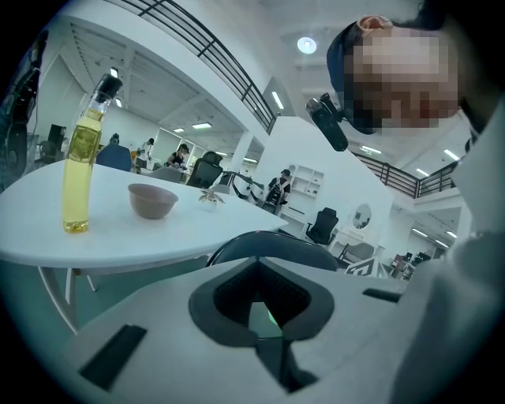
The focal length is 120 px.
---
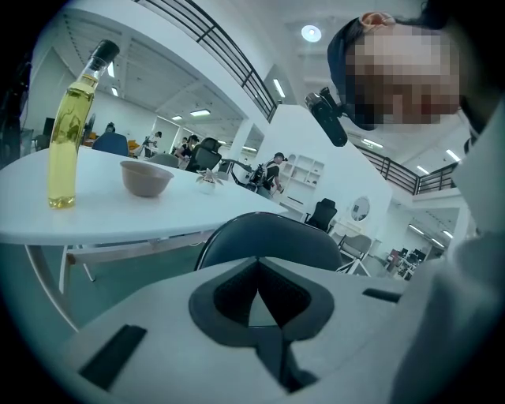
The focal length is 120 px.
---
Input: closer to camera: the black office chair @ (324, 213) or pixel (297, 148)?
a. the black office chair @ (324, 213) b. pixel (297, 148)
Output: a.
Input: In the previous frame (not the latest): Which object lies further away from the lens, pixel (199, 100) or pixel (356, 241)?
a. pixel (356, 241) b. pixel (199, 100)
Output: b.
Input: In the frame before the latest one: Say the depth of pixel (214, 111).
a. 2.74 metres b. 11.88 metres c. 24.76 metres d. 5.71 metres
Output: a.
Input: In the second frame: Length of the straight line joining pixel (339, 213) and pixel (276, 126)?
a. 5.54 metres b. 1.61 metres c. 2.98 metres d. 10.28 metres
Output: c.
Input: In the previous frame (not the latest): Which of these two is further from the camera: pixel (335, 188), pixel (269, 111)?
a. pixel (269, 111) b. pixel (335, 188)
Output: a.
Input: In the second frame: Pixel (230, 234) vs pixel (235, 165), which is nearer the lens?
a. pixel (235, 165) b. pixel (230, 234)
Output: b.
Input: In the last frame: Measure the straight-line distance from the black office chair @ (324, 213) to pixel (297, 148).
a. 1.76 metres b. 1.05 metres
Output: a.
